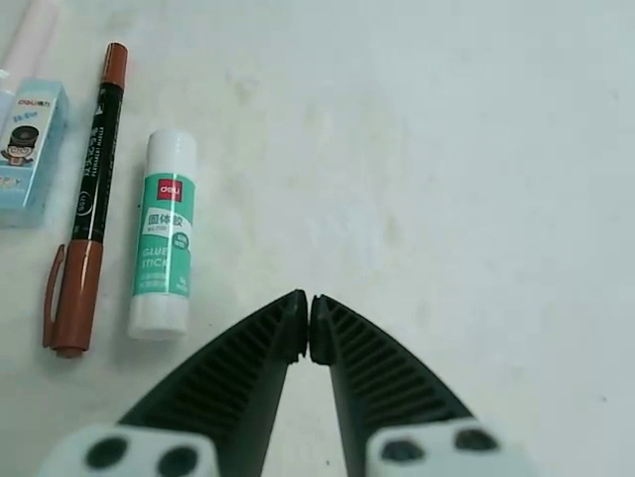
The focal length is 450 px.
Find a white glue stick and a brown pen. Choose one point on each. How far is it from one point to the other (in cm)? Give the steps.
White glue stick: pixel (164, 234), depth ≈ 16.8 cm
Brown pen: pixel (90, 199), depth ≈ 17.7 cm
Gap in the image plane ≈ 3.5 cm
Depth gap = 17.7 − 16.8 = 0.9 cm
Distance = √(gap in the image plane² + depth gap²) = √(3.5² + 0.9²) = 3.6 cm
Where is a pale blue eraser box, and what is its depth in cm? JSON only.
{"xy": [29, 149], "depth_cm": 17.5}
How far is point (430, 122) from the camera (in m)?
0.236
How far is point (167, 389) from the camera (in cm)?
9.2
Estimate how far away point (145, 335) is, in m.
0.159
